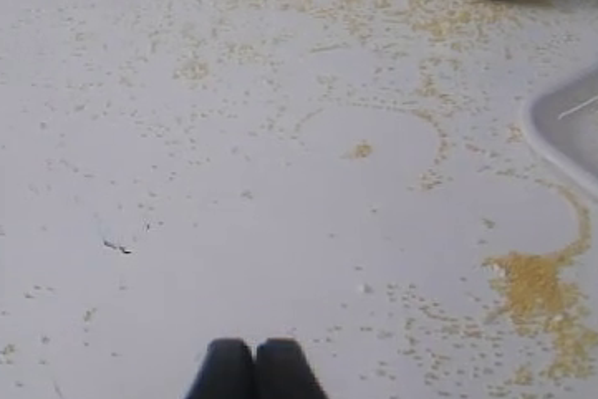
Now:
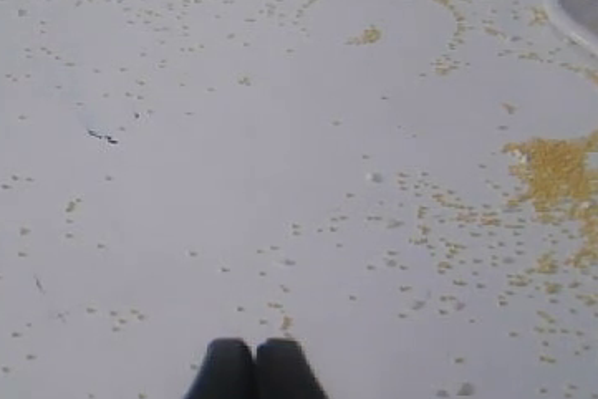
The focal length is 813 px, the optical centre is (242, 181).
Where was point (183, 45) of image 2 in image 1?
[190, 158]
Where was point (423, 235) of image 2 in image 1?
[411, 346]
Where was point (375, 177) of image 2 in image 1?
[366, 289]
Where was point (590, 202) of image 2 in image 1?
[563, 316]
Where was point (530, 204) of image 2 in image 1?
[508, 317]
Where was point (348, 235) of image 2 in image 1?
[342, 346]
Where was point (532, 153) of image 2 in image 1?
[509, 266]
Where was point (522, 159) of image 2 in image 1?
[501, 273]
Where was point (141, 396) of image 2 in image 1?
out of view
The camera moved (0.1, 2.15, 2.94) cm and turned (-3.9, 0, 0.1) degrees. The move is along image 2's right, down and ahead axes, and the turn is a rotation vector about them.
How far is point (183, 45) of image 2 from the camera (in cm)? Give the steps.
Same point in image 1: (190, 158)
Lens distortion: small
Without the rotation = (190, 158) rotated by (3.9, 0, -0.1) degrees = (190, 103)
Disparity in y = 103 − 45 = 58 px
Pixels from centre = 103 − 181 = -78 px
Depth = (focal length × move down − pixels from centre × move ahead) ÷ disparity = (813 × 2.15 − (-78) × 2.94) ÷ 58 = (1747.95 − (-229.32)) ÷ 58 = 1977.27 ÷ 58 = 34.1 cm
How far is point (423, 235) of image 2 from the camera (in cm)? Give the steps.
Same point in image 1: (411, 346)
Lens distortion: small
Without the rotation = (411, 346) rotated by (3.9, 0, -0.1) degrees = (409, 289)
Disparity in y = 289 − 235 = 54 px
Pixels from centre = 289 − 181 = 108 px
Depth = (focal length × move down − pixels from centre × move ahead) ÷ disparity = (813 × 2.15 − 108 × 2.94) ÷ 54 = (1747.95 − 317.52) ÷ 54 = 1430.43 ÷ 54 = 26.5 cm
